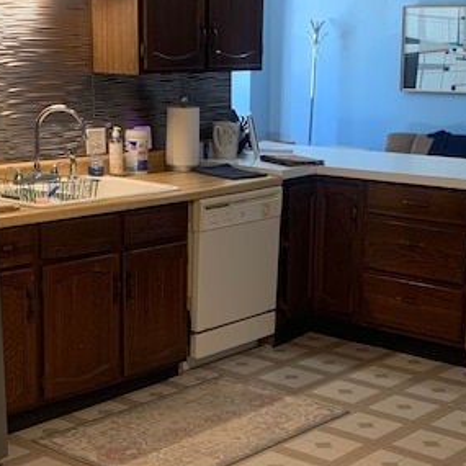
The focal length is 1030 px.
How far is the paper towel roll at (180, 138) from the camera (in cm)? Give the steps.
Edges: (183, 104), (182, 172)
Actual span ≈ 32.6 cm
Span in the image = √((183 − 182)² + (172 − 104)²) = 68 px
Depth = focal length × actual span ÷ span in the image = 1030 × 32.6 ÷ 68 = 493.8 cm
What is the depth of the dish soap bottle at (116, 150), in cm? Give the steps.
Edges: (115, 126), (116, 175)
Actual span ≈ 23.1 cm
Span in the image = √((116 − 115)² + (175 − 126)²) = 49 px
Depth = focal length × actual span ÷ span in the image = 1030 × 23.1 ÷ 49 = 485.6 cm
